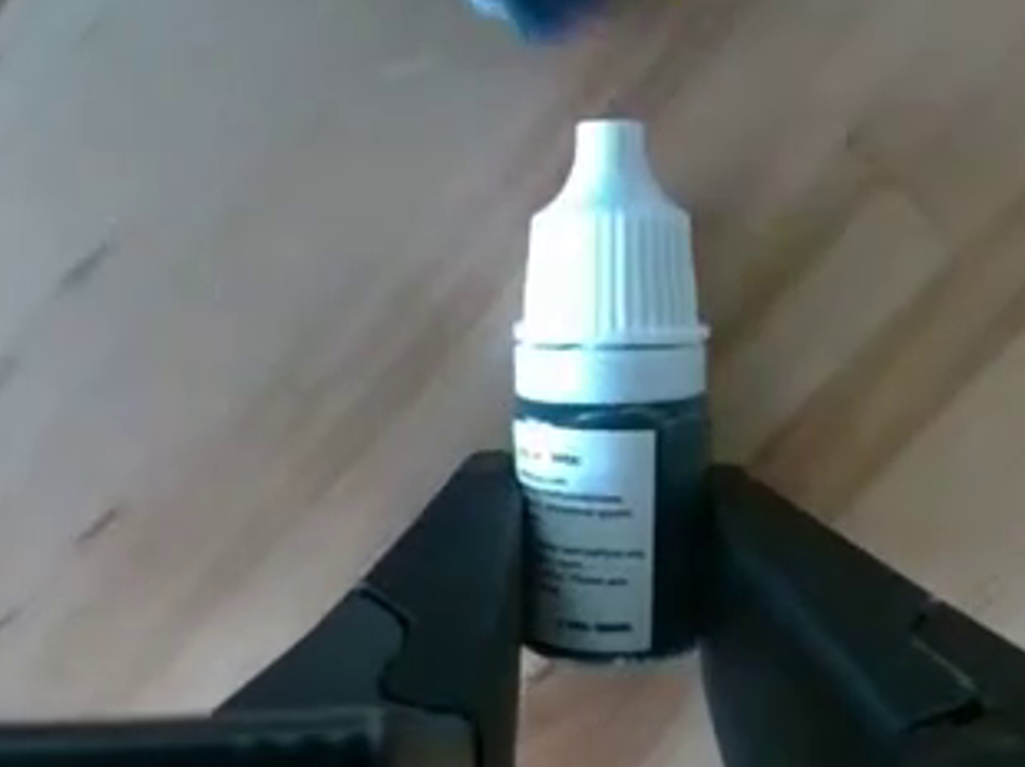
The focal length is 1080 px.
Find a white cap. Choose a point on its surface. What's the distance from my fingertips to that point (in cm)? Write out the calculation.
Where the fingertips would meet: pixel (635, 521), depth ≈ 11.0 cm
White cap: pixel (613, 279), depth ≈ 9.4 cm
Forward = object depth - fingertip depth = 9.4 - 11.0 = -1.6 cm
Right of the fingertips ≈ -0.3 cm
Down from the fingertips ≈ -2.4 cm
Total distance = √(forward² + right² + down²) = √((-1.6)² + (-0.3)² + (-2.4)²) = 2.9 cm
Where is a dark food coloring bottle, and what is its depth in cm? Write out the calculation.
Location: (613, 444)
Edge pixels: (611, 123), (611, 659)
Apparent size = 659 - 123 = 536 px
True size ≈ 4.8 cm
Depth = focal length · true size / apparent size = 1080 · 4.8 / 536 = 9.7 cm
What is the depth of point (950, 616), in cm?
7.3
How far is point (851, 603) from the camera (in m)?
0.075
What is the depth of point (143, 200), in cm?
10.8
